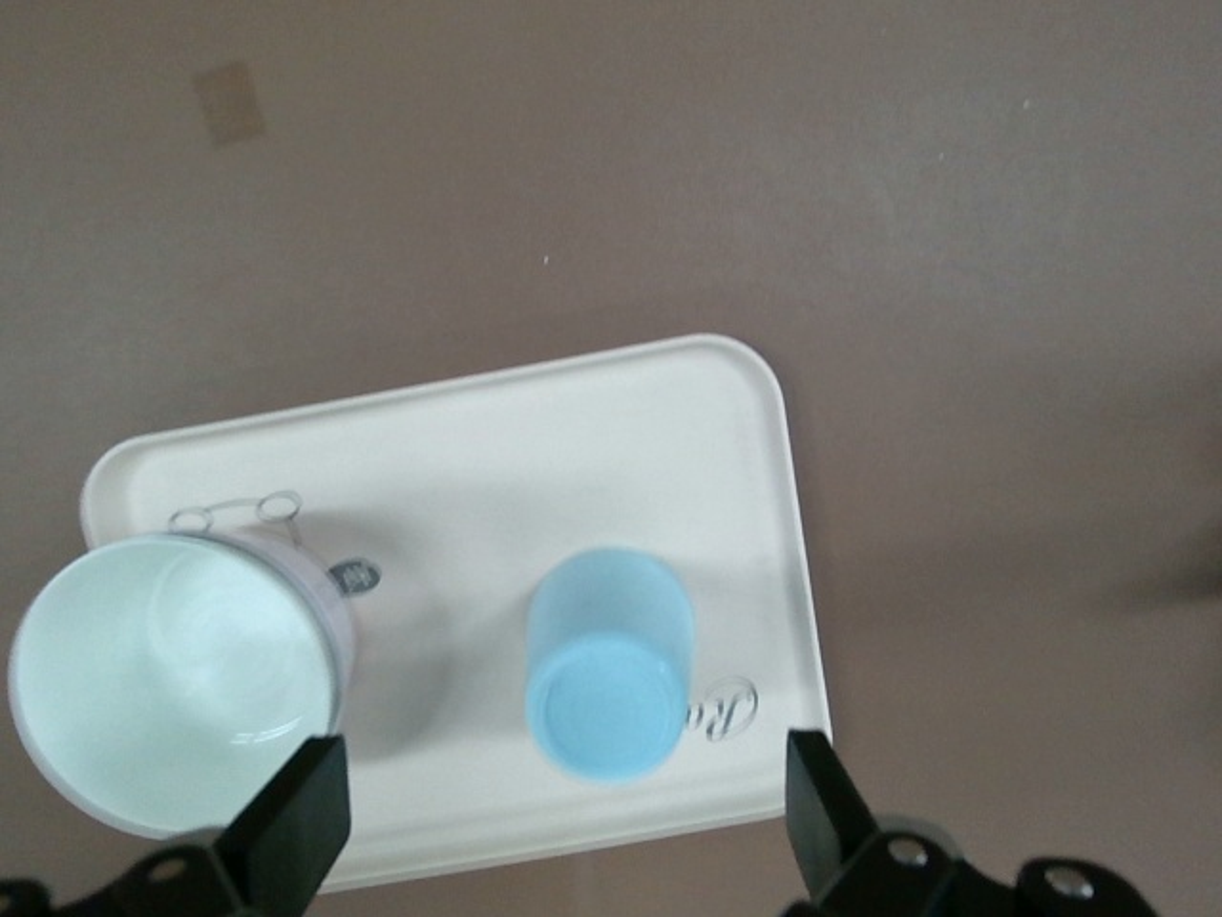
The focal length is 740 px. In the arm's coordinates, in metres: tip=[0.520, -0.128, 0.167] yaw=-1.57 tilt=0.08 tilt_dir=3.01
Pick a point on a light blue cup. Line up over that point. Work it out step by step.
Light blue cup: pixel (613, 621)
Spot straight below the gripper: (597, 544)
Error right in the picture ≈ 0.008 m
Error up in the picture ≈ -0.010 m
Picture right, in the arm's axes = (cos(yaw), sin(yaw)) = (cos(-1.57), sin(-1.57)) = (0.001, -1.000)
Picture up, in the arm's axes = (-sin(yaw), cos(yaw)) = (1.000, 0.001)
Move = error right * picture right + error up * picture up = 0.008 * (0.001, -1.000) + (-0.010) * (1.000, 0.001) = (-0.010, -0.008) m
Goal = tip + move = (0.520, -0.128) + (-0.010, -0.008) = (0.510, -0.136) m
Distance to move = sqrt((-0.010)^2 + (-0.008)^2) = 0.013 m
Lined up to begin with (within 0.02 m)? 0.013 < 0.02, so yes
